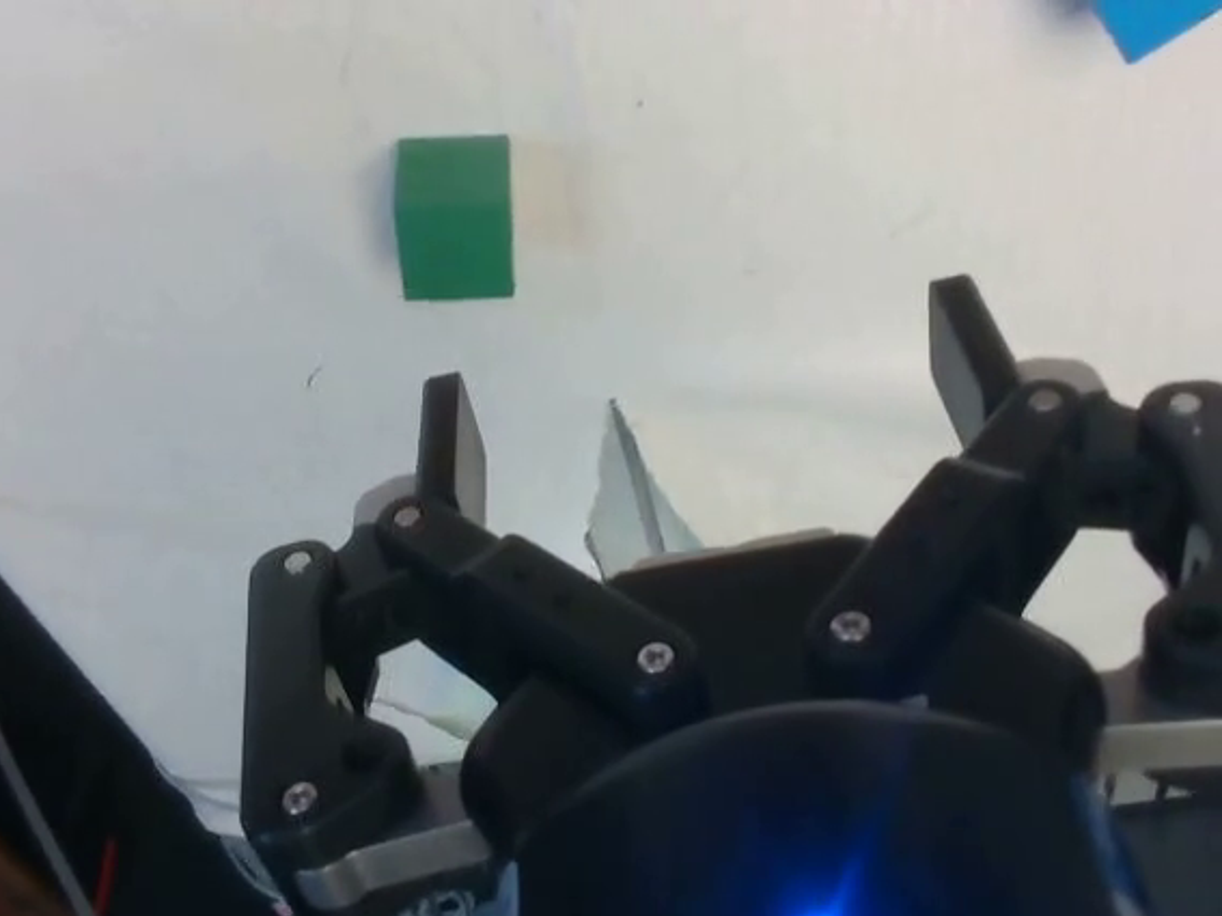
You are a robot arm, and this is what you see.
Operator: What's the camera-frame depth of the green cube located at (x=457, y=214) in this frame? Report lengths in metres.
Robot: 0.541 metres
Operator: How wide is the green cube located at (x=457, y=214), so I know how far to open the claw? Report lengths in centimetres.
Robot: 4.9 centimetres
